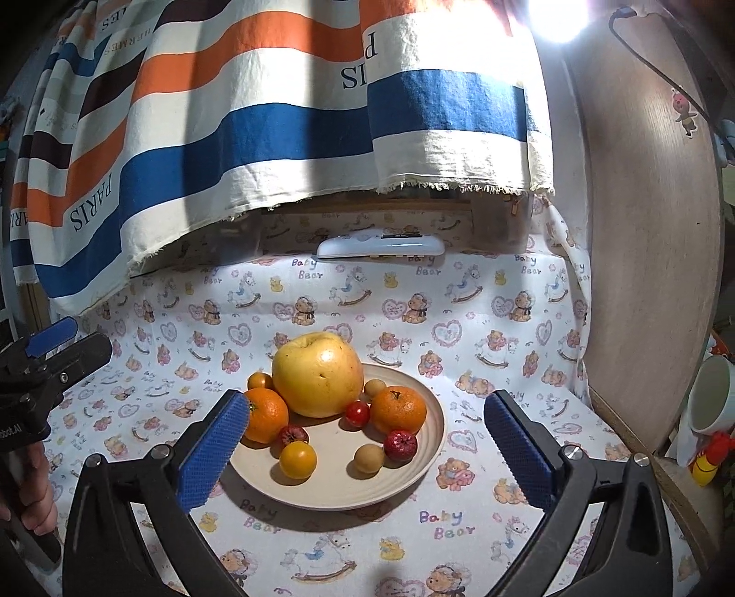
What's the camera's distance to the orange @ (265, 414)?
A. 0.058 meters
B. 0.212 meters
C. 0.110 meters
B
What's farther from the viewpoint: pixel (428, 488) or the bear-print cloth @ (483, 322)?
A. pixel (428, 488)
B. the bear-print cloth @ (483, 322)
B
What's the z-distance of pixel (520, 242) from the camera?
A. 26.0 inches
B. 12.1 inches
B
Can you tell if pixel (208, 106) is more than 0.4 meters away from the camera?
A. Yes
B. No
B
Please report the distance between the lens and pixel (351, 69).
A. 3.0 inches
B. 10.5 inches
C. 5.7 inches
B
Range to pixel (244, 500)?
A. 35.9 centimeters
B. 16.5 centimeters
B
